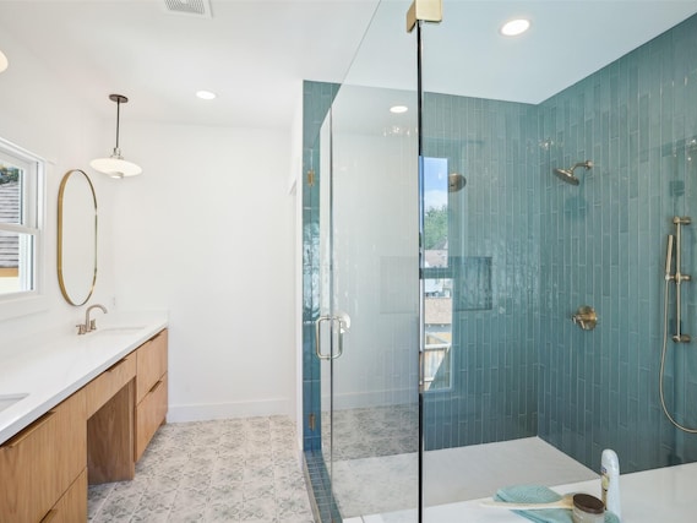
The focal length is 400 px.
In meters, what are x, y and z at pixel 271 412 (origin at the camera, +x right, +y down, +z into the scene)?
(-0.67, 1.31, 3.49)

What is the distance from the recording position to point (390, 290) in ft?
4.36

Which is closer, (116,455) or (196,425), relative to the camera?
(116,455)

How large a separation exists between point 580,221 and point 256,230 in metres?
2.44

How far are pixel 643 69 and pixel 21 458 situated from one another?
2.85m

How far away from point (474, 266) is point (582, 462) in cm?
116

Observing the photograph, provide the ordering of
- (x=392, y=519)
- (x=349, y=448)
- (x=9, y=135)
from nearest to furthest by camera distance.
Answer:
(x=392, y=519) → (x=349, y=448) → (x=9, y=135)

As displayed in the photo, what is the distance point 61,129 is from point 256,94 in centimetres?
128

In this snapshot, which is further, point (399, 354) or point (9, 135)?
point (9, 135)

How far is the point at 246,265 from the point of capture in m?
3.47

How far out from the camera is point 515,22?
1723mm

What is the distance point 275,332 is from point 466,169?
216 centimetres

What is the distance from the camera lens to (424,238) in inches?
44.6

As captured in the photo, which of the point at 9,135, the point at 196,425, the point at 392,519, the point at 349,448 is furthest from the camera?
the point at 196,425

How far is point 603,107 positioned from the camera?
199 centimetres

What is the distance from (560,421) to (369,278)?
1568 millimetres

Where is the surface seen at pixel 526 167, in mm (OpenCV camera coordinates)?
(1013, -538, 2280)

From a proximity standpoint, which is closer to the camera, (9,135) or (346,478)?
(346,478)

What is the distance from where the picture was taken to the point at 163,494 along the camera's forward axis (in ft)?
7.35

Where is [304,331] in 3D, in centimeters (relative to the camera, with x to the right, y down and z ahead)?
(-29, 45, 260)

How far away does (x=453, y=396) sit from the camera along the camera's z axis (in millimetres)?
2271

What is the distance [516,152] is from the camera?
7.48ft

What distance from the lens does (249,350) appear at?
347 cm
